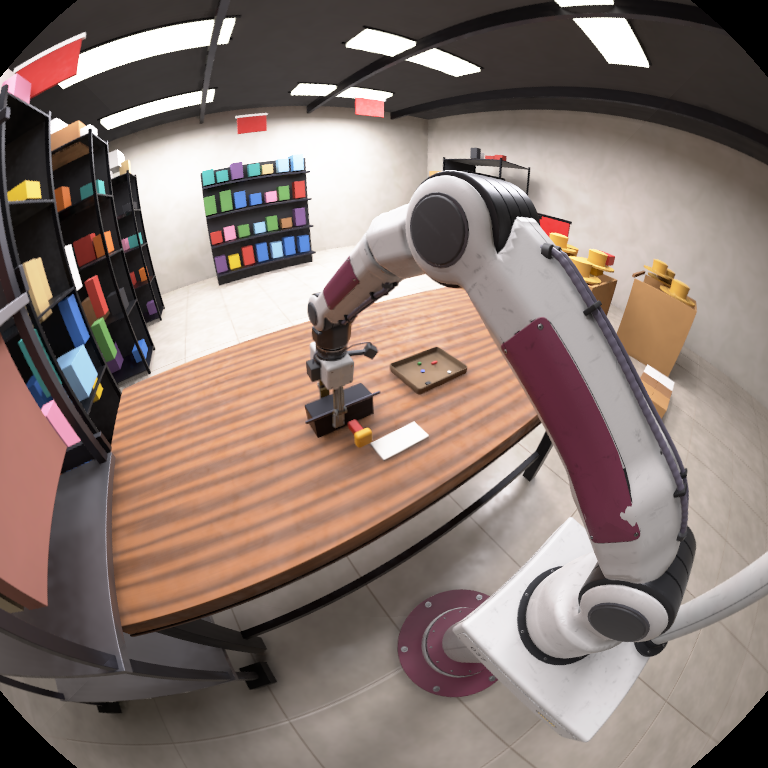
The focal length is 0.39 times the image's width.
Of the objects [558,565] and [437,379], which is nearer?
[558,565]

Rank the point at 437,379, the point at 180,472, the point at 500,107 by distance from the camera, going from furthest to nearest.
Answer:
the point at 500,107, the point at 437,379, the point at 180,472

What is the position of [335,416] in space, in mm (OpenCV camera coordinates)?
(-110, 74, 662)

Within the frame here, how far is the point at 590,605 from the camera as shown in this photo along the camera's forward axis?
18.0 centimetres

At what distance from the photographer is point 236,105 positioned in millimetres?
3037

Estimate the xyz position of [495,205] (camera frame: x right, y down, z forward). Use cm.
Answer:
(7.8, -12.4, 17.0)

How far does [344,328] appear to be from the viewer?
521mm

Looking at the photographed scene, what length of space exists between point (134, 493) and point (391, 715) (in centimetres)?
115.2

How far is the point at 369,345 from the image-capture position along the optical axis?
2.016 ft

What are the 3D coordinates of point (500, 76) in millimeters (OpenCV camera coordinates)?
(1610, -4250, 2256)

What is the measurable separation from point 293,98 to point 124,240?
3.73 meters

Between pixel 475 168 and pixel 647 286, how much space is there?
4.23 metres

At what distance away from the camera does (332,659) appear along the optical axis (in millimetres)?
787

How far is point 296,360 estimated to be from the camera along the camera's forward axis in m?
0.97

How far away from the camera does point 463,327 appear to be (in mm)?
1157

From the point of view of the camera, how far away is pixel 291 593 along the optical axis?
101.0 cm

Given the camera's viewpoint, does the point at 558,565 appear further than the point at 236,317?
No

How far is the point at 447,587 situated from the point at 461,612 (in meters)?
0.20

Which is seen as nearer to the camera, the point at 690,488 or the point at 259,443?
the point at 259,443

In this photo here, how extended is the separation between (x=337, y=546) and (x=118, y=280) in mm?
3416

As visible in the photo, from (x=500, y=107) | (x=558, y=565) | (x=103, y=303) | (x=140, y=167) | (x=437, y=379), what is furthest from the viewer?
(x=500, y=107)

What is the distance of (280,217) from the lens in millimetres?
4341

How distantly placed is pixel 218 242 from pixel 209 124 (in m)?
2.52
